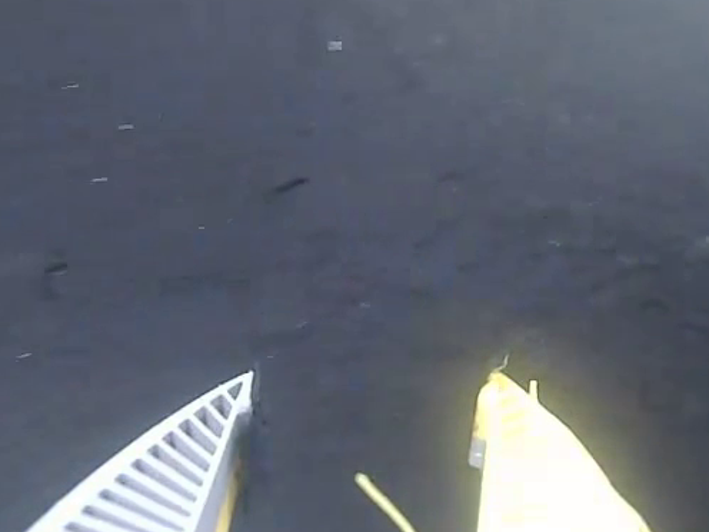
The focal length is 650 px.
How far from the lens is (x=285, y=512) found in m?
0.196

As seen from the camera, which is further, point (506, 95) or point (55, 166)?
point (506, 95)

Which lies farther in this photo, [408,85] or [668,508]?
[408,85]

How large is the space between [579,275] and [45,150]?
0.708 feet

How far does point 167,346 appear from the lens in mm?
216

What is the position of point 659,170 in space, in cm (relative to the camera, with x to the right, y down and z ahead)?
(13.6, -4.3, 29.8)

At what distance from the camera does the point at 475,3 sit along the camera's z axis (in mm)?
342

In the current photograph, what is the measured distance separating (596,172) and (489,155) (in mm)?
48

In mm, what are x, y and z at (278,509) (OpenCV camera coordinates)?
(-23, 74, 196)

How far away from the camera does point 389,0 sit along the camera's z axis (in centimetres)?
33.3

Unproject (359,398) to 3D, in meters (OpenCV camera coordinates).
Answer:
(0.002, 0.045, 0.219)

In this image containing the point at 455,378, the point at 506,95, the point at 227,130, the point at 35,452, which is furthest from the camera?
the point at 506,95

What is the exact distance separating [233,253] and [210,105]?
0.075 meters

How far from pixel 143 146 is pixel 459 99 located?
14.4cm

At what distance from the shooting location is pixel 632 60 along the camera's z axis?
336mm

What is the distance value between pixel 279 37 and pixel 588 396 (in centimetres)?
20.6

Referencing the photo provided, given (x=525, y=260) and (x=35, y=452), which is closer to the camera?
(x=35, y=452)

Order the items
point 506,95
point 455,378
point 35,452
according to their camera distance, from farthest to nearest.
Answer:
point 506,95 → point 455,378 → point 35,452

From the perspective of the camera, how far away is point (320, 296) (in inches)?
9.29

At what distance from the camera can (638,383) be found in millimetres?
239

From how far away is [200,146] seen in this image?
263 millimetres

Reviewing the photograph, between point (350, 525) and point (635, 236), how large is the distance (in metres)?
0.168

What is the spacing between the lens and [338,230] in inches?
9.95
